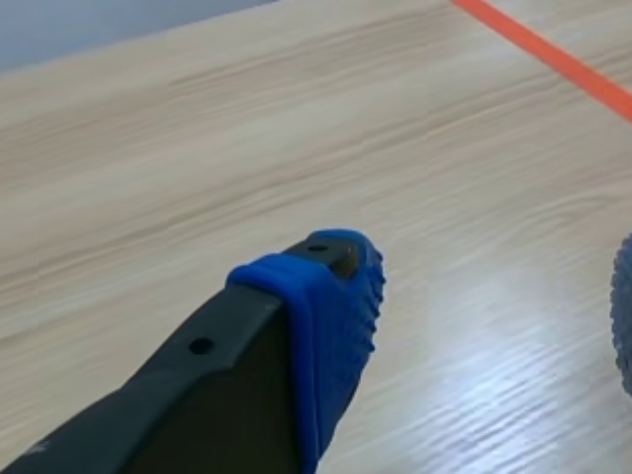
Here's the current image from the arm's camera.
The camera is 24.4 cm above the table.
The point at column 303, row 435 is 14.2 cm above the table.
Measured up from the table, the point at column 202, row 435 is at 16.7 cm.
